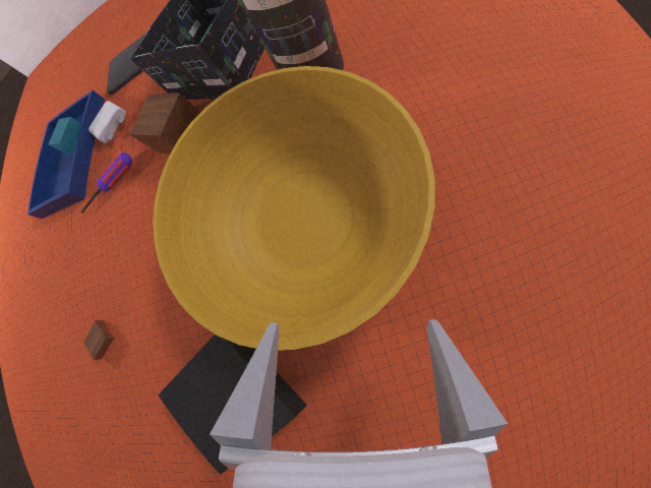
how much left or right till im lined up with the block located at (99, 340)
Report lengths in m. left: 0.218 m
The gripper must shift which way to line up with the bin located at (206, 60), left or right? left
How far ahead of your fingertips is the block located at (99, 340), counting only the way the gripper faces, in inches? 1.8 in
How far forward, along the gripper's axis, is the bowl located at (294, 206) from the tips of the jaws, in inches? 4.2 in
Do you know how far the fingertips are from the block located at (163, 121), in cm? 21.3 cm
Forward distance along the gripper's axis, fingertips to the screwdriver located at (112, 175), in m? 0.162 m
